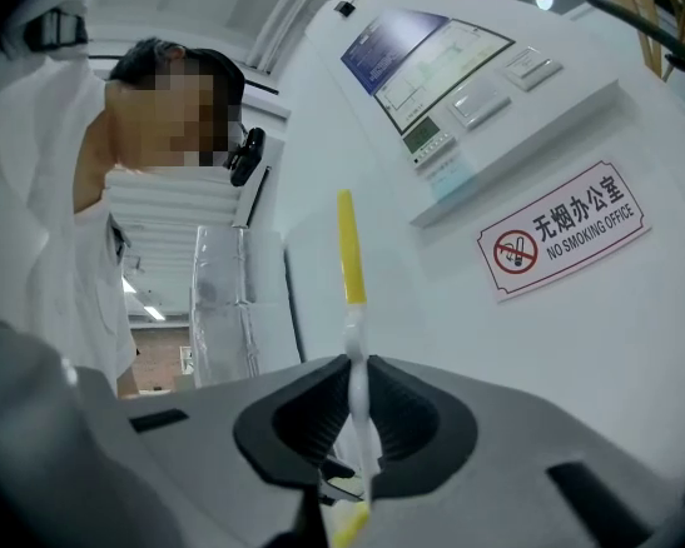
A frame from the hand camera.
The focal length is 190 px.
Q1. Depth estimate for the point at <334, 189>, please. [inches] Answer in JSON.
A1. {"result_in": 22.9}

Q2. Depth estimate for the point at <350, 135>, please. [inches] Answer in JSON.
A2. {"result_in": 20.8}

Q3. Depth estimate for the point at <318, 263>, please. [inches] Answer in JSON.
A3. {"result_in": 25.2}

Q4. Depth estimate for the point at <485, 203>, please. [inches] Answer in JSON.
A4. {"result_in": 9.6}

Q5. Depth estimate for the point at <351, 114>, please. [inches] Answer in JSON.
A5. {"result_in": 20.6}

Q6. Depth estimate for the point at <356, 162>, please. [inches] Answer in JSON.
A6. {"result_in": 19.8}

